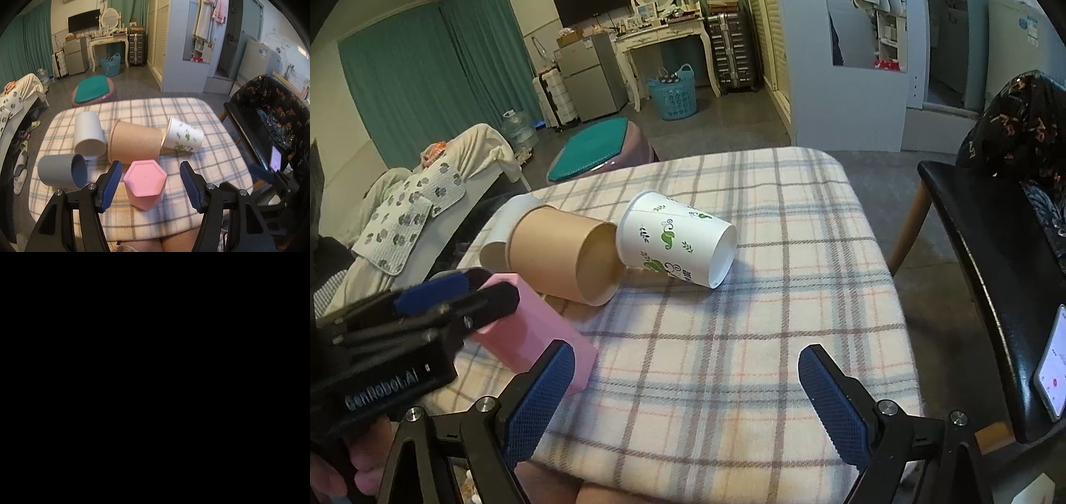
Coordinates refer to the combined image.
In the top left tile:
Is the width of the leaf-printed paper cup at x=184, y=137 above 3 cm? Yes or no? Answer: Yes.
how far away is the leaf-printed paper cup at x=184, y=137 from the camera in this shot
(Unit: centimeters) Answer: ~23.4 cm.
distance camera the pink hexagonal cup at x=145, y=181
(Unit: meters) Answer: ~0.132 m.
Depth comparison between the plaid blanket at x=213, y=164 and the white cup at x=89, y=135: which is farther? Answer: The plaid blanket.
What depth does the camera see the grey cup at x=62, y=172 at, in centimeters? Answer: ~15.5 cm.
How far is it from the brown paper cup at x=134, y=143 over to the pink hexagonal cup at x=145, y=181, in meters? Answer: ~0.076 m.
